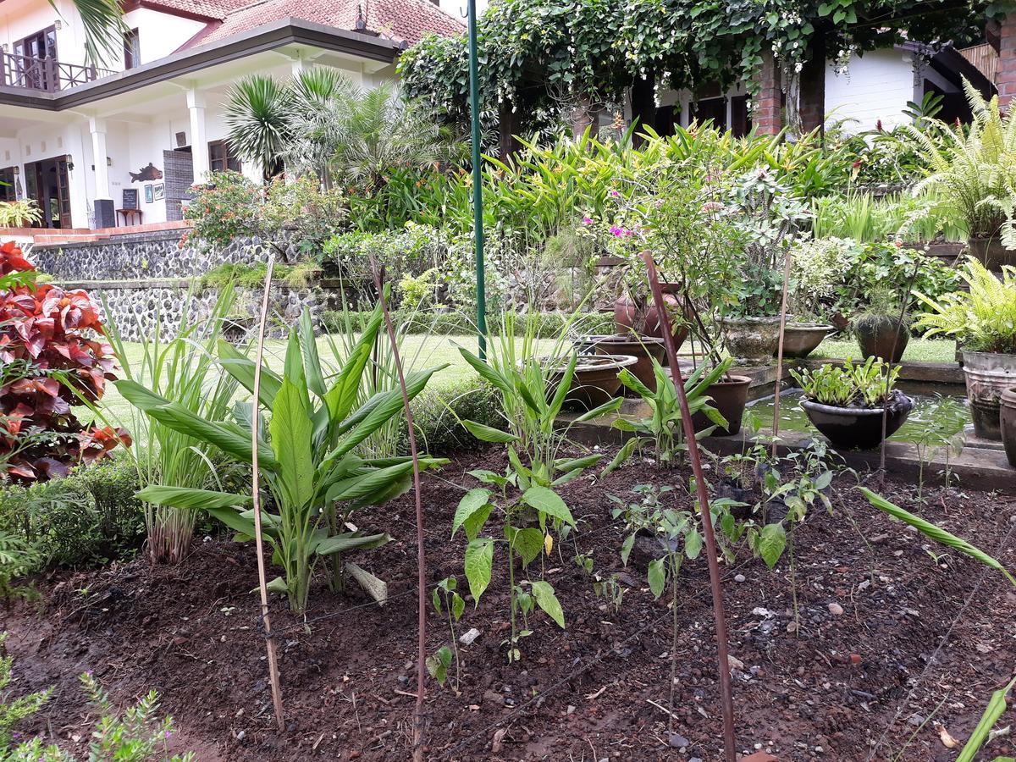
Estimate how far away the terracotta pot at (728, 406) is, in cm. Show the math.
Opposite edges: (728, 375), (714, 436)
Physical size ≈ 26.3 cm
Size in pixels = √((728 - 714)² + (436 - 375)²) = 63 px
Focal length ≈ 760 px
Distance = focal length × physical size / size in pixels = 760 × 26.3 / 63 = 317.3 cm
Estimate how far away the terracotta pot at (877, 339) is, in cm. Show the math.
Opposite edges: (854, 333), (909, 333)
Physical size ≈ 34.4 cm
Size in pixels = 909 - 854 = 55 px
Distance = focal length × physical size / size in pixels = 760 × 34.4 / 55 = 475.3 cm
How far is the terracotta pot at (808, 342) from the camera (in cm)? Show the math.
Opposite edges: (784, 330), (834, 329)
Physical size ≈ 33.6 cm
Size in pixels = √((834 - 784)² + (330 - 329)²) = 50 px
Distance = focal length × physical size / size in pixels = 760 × 33.6 / 50 = 510.7 cm
